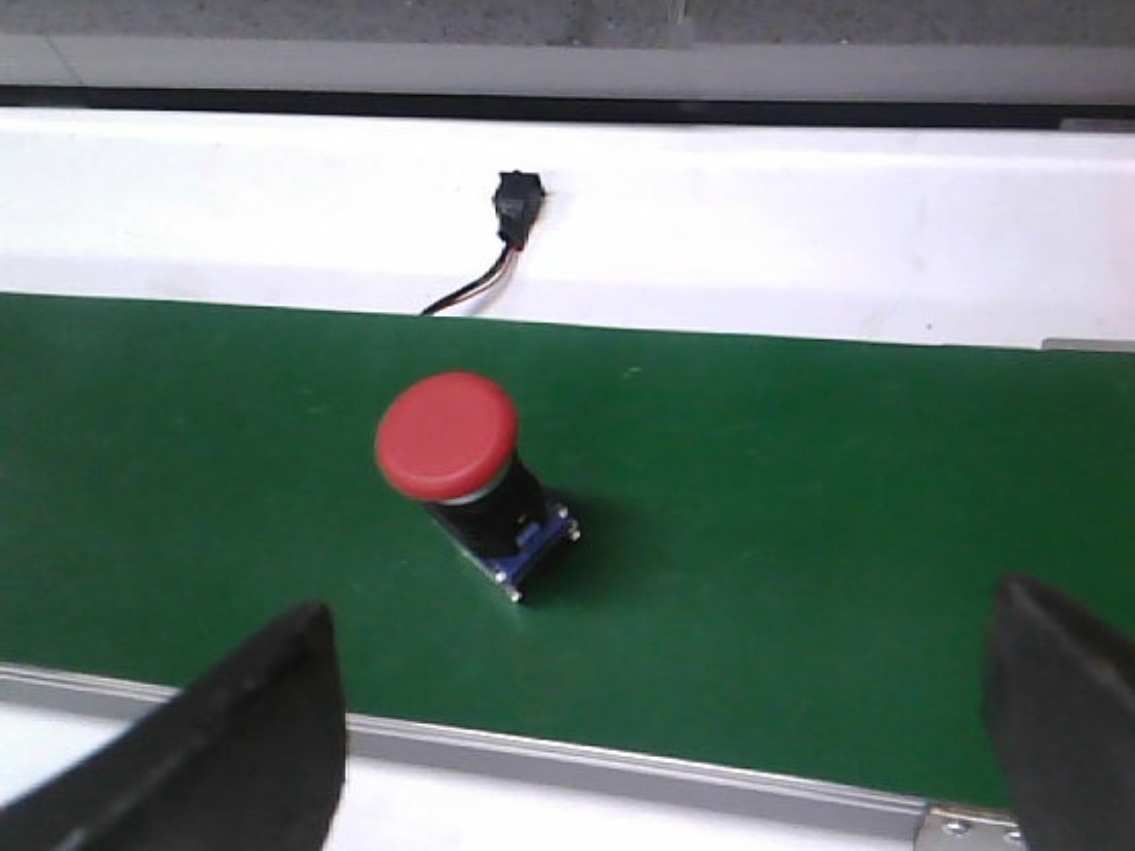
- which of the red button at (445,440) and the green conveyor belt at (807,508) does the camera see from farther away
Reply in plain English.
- The green conveyor belt is deeper.
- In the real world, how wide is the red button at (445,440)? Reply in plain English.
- Maybe 3.5 cm.
